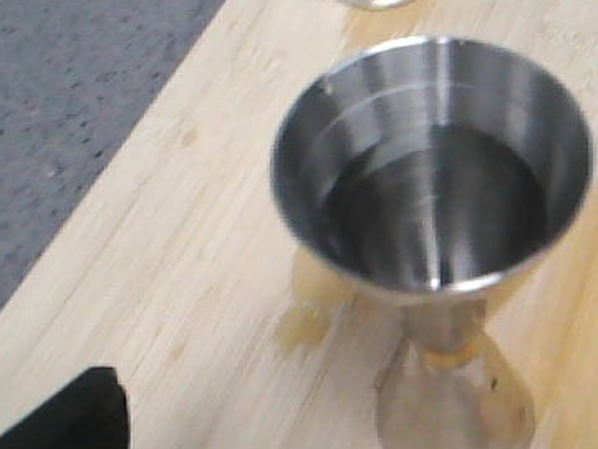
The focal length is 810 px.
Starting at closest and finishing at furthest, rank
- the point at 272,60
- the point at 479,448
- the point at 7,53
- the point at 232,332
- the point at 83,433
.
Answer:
the point at 83,433, the point at 479,448, the point at 232,332, the point at 272,60, the point at 7,53

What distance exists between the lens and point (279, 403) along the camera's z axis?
0.223 m

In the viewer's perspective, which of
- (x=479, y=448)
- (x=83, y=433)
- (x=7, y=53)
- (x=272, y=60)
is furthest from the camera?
(x=7, y=53)

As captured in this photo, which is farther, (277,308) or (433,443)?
(277,308)

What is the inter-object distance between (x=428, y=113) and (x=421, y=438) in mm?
103

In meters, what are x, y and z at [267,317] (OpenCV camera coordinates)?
(-0.009, 0.027, 0.238)

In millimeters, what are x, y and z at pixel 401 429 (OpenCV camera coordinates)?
(27, 53, 211)

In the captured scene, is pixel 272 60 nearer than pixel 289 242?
No

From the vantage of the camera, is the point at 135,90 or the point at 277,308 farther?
the point at 135,90

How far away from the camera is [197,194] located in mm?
266

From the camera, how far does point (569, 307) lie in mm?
222

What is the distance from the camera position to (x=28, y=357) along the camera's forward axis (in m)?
0.245

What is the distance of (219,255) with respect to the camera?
25.2 centimetres

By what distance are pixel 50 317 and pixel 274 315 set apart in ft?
0.218

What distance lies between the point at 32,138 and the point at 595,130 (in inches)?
7.98

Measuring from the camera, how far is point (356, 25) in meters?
0.295

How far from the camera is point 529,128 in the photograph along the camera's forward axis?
13.0cm

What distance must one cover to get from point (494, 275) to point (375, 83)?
0.043 metres

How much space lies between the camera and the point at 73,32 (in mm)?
344

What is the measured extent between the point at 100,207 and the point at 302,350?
85 millimetres

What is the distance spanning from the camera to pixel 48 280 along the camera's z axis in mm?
258

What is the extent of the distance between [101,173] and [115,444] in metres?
0.179

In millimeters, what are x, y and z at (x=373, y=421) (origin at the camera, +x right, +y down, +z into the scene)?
(20, 52, 216)
